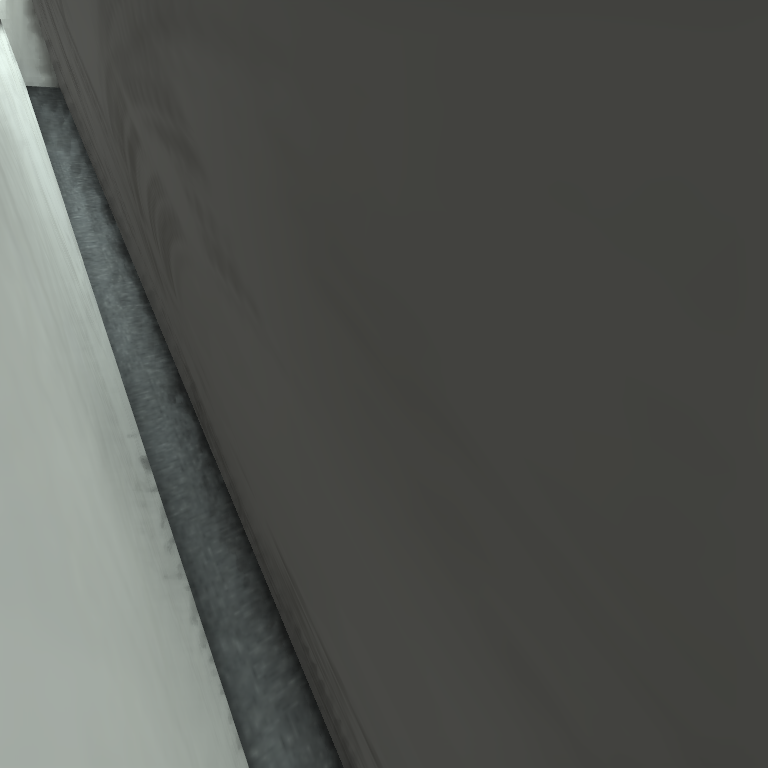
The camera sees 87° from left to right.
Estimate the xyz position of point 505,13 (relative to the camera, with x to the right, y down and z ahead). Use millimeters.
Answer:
(32, -98, 106)

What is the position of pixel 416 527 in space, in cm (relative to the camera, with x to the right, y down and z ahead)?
(1.9, 8.5, 23.7)

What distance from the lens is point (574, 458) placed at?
0.427ft

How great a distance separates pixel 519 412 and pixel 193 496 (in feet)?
3.790

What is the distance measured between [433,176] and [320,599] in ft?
1.746

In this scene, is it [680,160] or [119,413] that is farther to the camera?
[119,413]

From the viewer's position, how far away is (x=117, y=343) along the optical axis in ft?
4.440

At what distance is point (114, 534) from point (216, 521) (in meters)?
0.843

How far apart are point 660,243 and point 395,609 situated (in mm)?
301

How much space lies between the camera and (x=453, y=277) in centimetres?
15.1

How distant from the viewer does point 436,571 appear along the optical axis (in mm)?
233

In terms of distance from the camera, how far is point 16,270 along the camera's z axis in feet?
0.975

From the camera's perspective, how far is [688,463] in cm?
10.2

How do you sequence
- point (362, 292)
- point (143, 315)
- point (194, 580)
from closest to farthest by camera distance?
1. point (362, 292)
2. point (194, 580)
3. point (143, 315)

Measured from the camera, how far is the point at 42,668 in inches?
4.99

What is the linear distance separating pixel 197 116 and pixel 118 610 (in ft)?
1.264

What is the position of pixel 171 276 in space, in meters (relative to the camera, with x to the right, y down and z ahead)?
(-0.418, -0.211, 0.792)

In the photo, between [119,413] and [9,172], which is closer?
[9,172]

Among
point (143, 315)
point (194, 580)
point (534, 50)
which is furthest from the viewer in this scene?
point (143, 315)

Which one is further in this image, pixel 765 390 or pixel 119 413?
pixel 119 413

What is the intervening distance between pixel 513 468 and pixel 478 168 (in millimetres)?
106

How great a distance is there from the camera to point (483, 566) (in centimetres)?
19.1

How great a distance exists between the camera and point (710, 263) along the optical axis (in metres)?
0.086
